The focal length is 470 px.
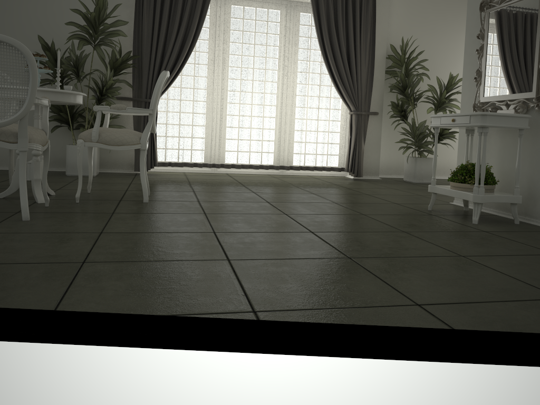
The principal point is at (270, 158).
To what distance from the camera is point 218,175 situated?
20.3 ft

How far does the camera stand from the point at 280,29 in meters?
6.66

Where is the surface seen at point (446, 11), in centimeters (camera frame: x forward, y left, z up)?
(728, -277, 230)

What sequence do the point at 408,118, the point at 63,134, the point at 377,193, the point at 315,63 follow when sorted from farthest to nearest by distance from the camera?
the point at 408,118, the point at 315,63, the point at 63,134, the point at 377,193

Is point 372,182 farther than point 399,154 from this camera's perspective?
No

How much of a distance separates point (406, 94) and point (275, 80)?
1804mm

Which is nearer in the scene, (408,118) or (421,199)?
(421,199)

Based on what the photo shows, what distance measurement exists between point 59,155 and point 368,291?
5128 mm

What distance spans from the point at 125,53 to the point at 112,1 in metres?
0.78

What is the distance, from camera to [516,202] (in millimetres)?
3402

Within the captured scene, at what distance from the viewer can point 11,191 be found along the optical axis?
354cm

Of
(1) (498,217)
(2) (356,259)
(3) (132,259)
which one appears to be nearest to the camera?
(3) (132,259)

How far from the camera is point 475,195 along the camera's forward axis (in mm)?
3351

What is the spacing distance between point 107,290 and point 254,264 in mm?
651

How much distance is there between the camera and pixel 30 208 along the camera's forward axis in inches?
124

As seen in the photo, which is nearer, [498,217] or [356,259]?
[356,259]

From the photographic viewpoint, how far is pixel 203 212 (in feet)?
10.9

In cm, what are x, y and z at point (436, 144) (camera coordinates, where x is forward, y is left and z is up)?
(389, -139, 12)

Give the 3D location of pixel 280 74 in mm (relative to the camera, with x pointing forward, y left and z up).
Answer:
(6403, -141, 1154)

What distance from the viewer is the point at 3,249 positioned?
2.11m

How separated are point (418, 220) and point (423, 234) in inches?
21.7

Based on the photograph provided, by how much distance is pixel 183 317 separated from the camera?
1.68 metres

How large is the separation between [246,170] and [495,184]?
3700 millimetres
